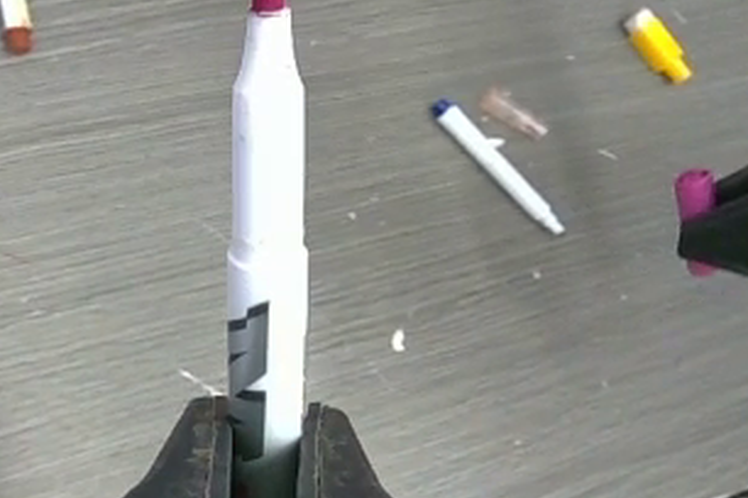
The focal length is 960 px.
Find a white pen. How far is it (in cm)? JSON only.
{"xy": [453, 120], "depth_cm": 42.9}
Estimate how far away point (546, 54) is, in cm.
46.1
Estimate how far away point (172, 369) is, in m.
0.376
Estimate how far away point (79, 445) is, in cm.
36.0
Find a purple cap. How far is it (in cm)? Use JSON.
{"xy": [697, 186], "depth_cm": 31.9}
